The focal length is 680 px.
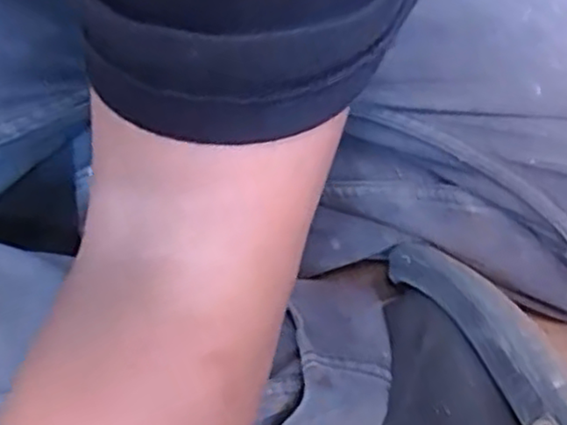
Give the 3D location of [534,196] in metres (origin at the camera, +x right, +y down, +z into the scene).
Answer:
(0.130, -0.009, 0.335)

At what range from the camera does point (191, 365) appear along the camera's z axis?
19.4 centimetres

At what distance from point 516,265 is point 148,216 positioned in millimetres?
242

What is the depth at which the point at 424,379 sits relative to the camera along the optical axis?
35.7 centimetres

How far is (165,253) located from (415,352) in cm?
20.9

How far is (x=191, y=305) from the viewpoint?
7.71 inches

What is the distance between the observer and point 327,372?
13.45 inches

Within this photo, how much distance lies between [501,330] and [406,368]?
0.188 ft

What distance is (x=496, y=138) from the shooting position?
34.0 cm

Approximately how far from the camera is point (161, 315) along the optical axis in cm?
19.8

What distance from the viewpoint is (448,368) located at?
357mm

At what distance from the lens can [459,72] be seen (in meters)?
0.347

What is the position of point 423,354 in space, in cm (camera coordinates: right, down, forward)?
(7.8, 7.9, 36.6)

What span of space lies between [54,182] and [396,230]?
0.225 m

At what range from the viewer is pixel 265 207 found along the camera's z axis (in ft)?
0.642

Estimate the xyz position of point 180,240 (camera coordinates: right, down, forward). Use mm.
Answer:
(-27, 8, 196)

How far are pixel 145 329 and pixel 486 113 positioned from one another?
8.59 inches

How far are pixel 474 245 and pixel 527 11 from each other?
0.129 m
